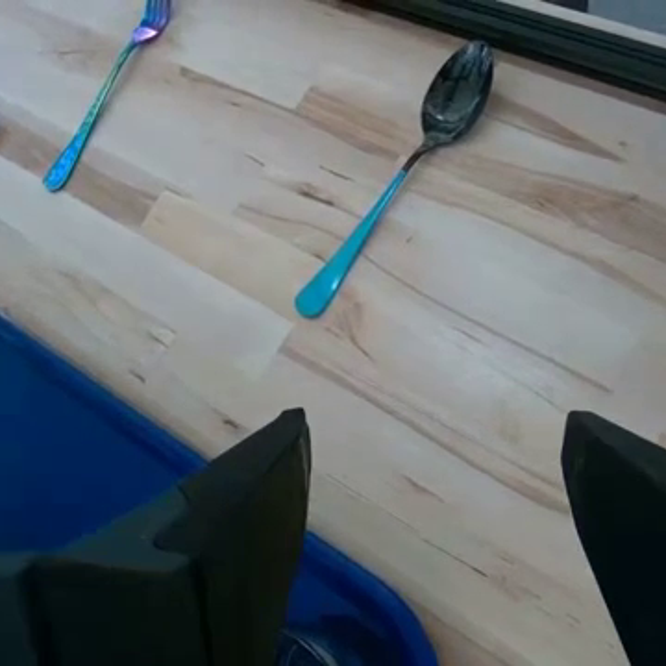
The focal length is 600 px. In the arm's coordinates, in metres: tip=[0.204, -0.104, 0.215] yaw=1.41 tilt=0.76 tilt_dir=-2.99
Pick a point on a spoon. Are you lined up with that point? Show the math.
Spoon: at (461, 86)
Going straight down, the gripper lands at: (530, 520)
Gap right in the picture ≈ -0.021 m
Gap up in the picture ≈ 0.264 m
Picture right, in the arm's axes = (cos(yaw), sin(yaw)) = (cos(1.41), sin(1.41)) = (0.160, 0.987)
Picture up, in the arm's axes = (-sin(yaw), cos(yaw)) = (-0.987, 0.160)
Move = gap right × picture right + gap up × picture up = -0.021 × (0.160, 0.987) + 0.264 × (-0.987, 0.160) = (-0.264, 0.022) m
New position = tip + move = (0.204, -0.104) + (-0.264, 0.022) = (-0.060, -0.082) m
Length of the move = √((-0.264)² + 0.022²) = 0.265 m
Lined up (within 0.02 m)? 0.265 ≥ 0.02, so no
